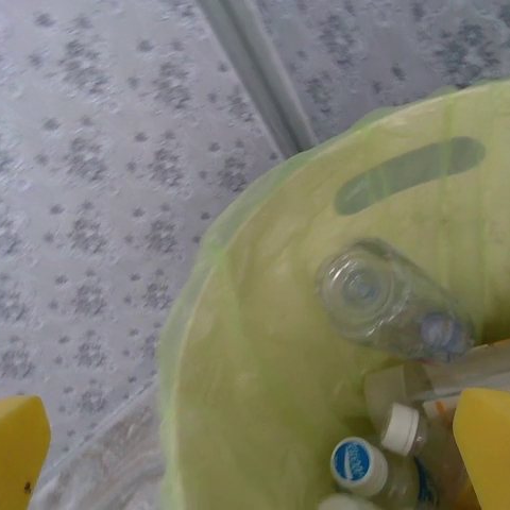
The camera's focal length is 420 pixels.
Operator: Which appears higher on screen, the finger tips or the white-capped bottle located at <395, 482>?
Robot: In the photo, the finger tips appear higher than the white-capped bottle located at <395, 482>.
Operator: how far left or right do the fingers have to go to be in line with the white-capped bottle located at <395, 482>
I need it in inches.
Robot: Approximately 3.8 inches right.
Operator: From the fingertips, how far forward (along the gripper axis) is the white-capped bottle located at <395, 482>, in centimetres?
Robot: It's 10.8 centimetres.
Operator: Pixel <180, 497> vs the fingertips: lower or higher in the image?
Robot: Pixel <180, 497> is lower in the image.
